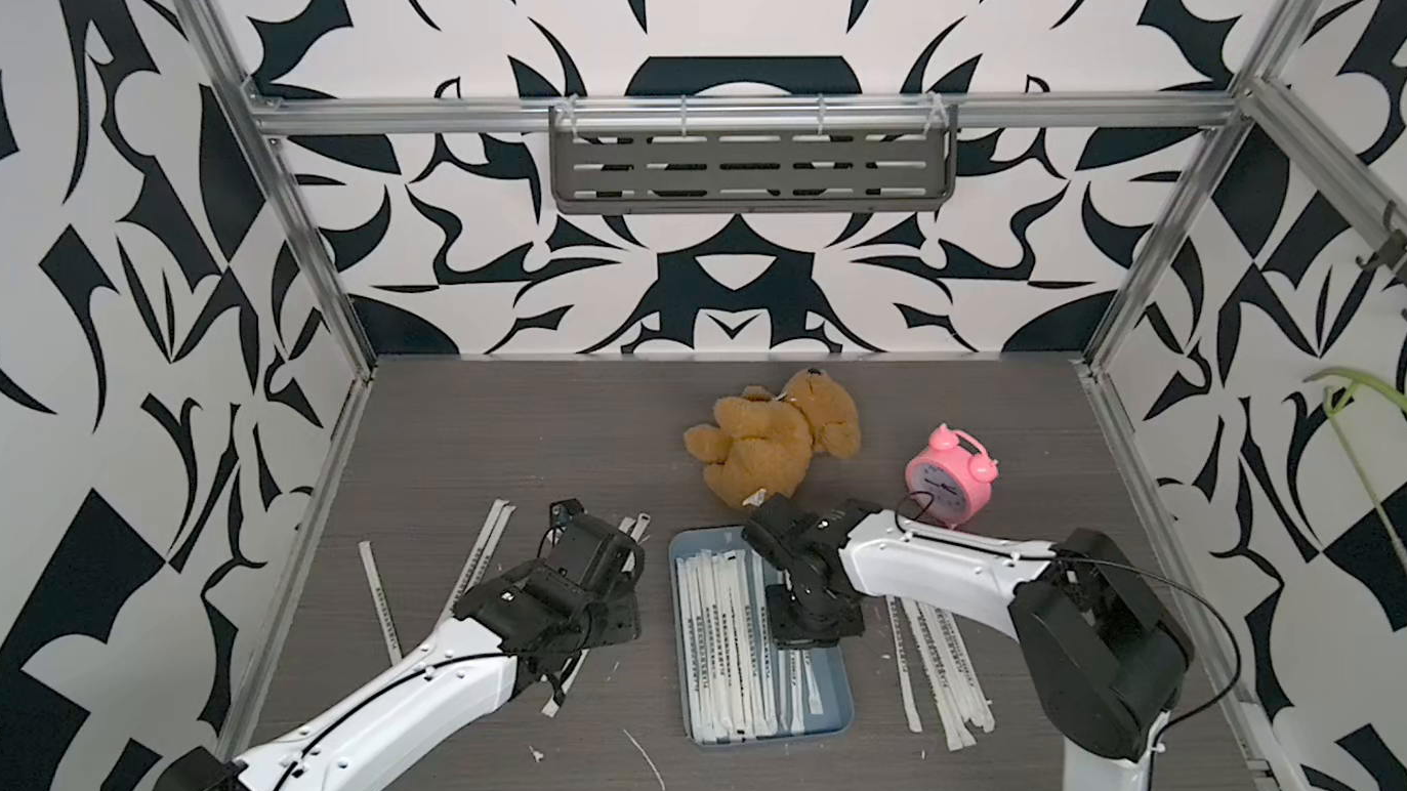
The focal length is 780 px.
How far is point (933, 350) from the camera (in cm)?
127.3
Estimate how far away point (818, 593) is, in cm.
70.8
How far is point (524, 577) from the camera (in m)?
0.659
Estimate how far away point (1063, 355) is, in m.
1.275
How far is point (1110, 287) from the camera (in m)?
1.171
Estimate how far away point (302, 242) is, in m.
1.070
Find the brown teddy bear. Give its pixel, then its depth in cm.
(758, 449), 97.3 cm
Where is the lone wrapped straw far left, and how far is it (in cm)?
(368, 557), 99.9 cm
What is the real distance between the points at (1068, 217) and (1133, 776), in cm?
78.9
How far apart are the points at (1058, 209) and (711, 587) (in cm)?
70.8
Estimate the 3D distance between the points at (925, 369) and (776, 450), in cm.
38.8
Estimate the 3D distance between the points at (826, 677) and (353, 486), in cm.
69.3
